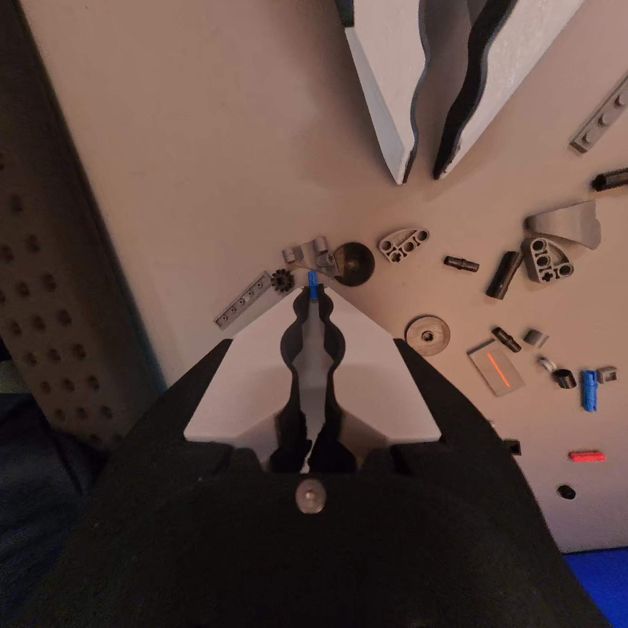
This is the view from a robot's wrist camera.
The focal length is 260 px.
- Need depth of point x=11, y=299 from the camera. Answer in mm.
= 165
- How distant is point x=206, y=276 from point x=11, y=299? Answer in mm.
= 123
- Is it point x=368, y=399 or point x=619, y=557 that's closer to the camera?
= point x=368, y=399
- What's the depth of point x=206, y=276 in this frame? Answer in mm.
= 164
